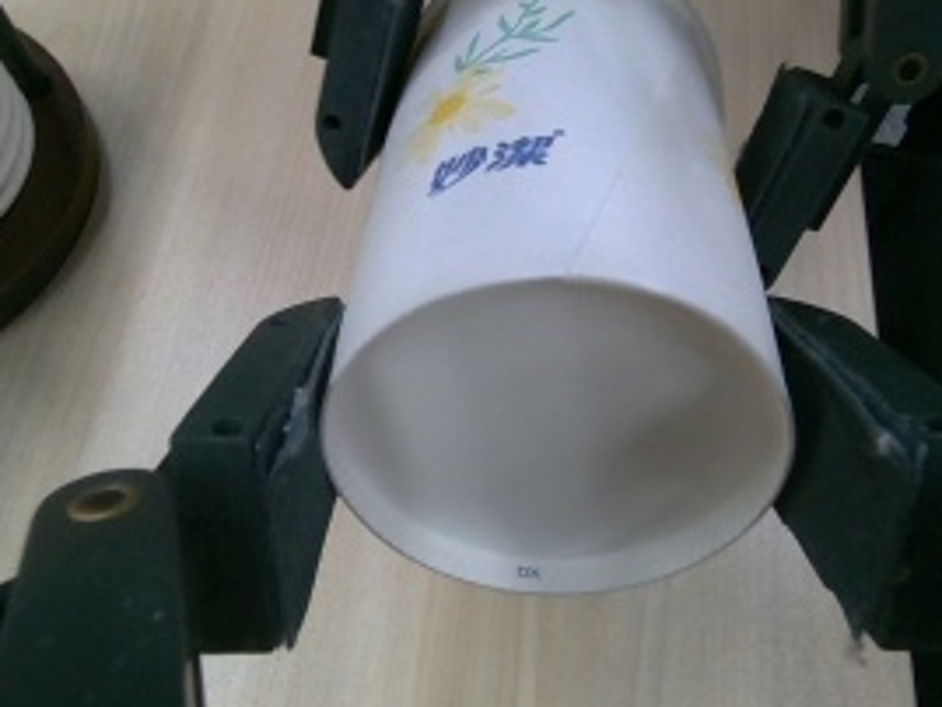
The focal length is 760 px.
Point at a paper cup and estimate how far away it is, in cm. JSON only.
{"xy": [555, 418], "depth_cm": 7.4}
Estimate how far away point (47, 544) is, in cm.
5.9
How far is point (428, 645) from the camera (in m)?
0.16
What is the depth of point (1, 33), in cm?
17.5
